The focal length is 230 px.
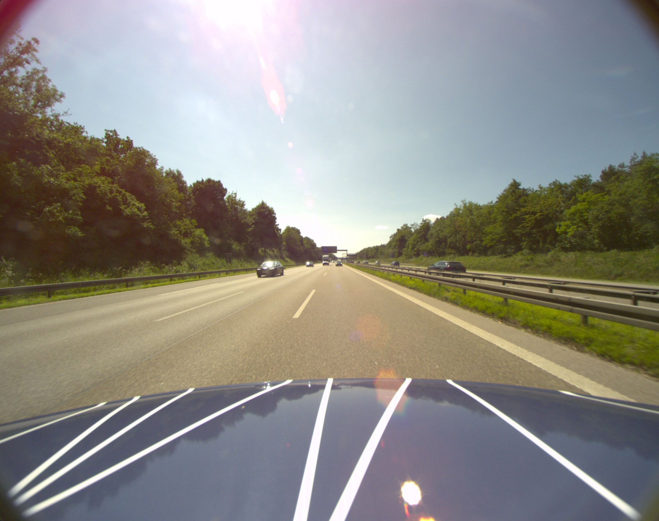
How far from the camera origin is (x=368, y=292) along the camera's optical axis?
37.6 feet

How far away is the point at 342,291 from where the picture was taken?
1202 cm

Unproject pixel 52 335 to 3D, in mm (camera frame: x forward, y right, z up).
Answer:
(5705, -6858, -1783)

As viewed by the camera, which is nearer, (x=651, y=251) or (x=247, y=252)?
(x=651, y=251)

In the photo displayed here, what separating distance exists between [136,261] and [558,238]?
2060 inches

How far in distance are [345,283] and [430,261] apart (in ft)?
187

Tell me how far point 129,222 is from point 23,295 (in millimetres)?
14406

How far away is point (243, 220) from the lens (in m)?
58.4

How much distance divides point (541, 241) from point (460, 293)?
4058 centimetres

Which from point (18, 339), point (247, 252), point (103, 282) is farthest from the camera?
point (247, 252)

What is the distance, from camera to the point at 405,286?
12407 millimetres

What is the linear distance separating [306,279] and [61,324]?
15.0 meters

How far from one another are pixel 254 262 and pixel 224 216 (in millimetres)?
11360

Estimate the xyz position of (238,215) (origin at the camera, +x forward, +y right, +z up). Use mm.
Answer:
(58463, -23402, 11941)

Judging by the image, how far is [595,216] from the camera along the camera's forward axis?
26697 mm

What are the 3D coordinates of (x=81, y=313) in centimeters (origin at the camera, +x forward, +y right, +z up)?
(831, -895, -181)

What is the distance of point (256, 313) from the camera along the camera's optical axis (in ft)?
24.6

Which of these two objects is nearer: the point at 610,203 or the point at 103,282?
the point at 103,282

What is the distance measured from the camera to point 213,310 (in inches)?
320

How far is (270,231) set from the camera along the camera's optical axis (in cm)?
5628

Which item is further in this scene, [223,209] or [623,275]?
[223,209]

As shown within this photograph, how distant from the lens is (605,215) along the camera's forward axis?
25.9 metres

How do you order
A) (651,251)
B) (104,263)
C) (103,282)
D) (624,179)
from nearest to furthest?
(103,282)
(104,263)
(651,251)
(624,179)
